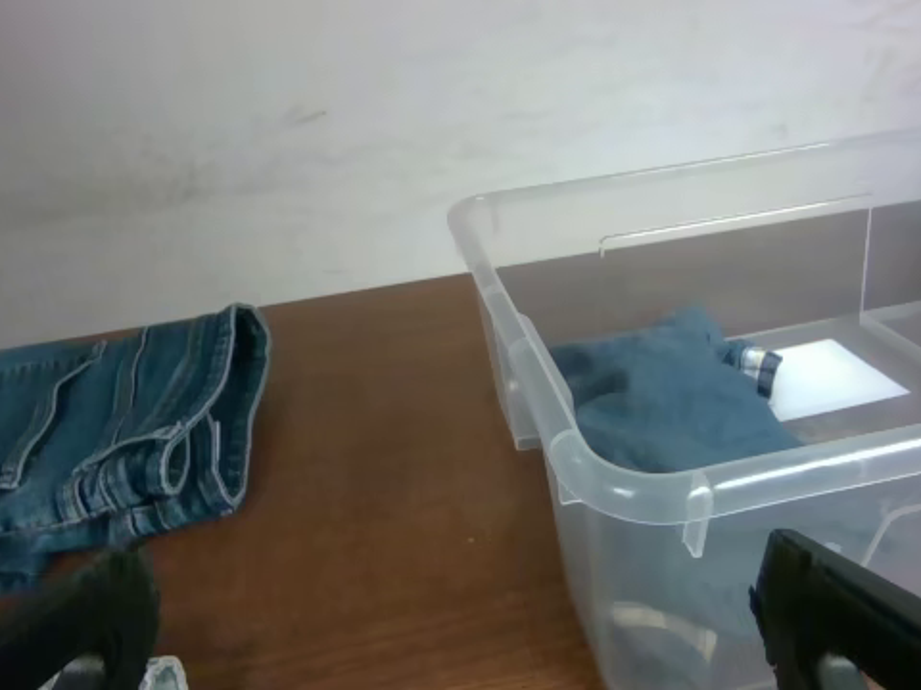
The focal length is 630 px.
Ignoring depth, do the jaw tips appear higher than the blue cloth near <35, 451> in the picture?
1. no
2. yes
1.
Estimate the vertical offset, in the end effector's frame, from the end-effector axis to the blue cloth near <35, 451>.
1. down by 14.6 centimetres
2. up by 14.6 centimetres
1.
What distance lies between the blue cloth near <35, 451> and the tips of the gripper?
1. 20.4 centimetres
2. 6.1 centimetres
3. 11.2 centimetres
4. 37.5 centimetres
4.
